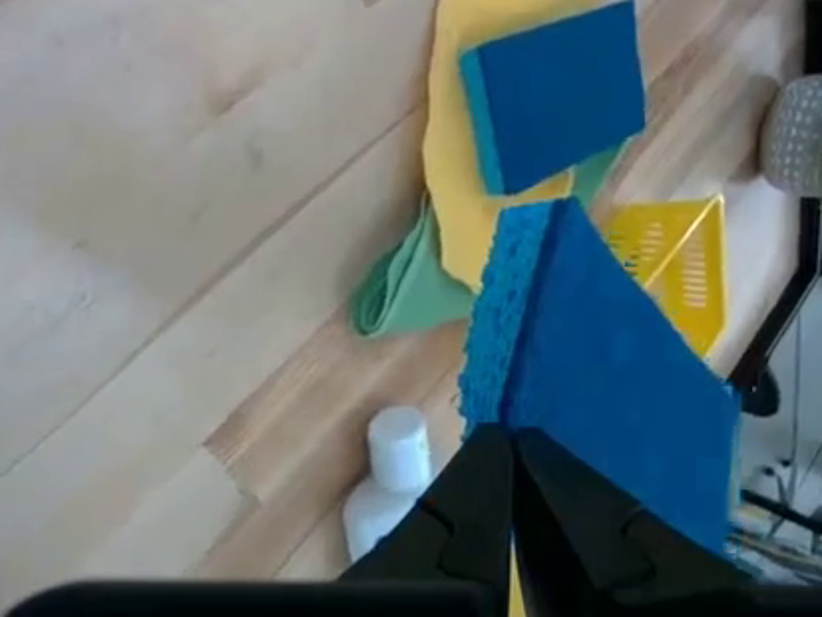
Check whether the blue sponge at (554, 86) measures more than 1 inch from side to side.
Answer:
Yes
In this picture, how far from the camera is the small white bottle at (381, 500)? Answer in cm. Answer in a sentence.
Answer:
The small white bottle at (381, 500) is at a depth of 28.8 centimetres.
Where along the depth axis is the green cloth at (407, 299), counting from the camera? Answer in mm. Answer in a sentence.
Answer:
The camera is separated from the green cloth at (407, 299) by 267 millimetres.
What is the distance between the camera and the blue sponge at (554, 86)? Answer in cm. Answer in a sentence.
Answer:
Looking through the camera, the blue sponge at (554, 86) is about 28.9 centimetres away.
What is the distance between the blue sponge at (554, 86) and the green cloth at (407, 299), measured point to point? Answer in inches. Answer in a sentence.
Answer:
The distance from the blue sponge at (554, 86) to the green cloth at (407, 299) is 4.6 inches.
